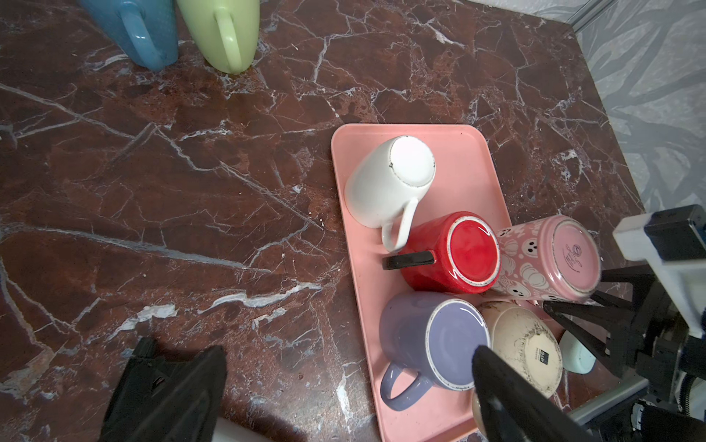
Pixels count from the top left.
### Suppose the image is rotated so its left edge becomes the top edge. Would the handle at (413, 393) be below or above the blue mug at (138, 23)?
Below.

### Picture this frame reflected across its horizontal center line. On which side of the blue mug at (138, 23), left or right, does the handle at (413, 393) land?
Right.

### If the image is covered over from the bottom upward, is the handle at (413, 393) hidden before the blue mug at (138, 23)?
Yes.

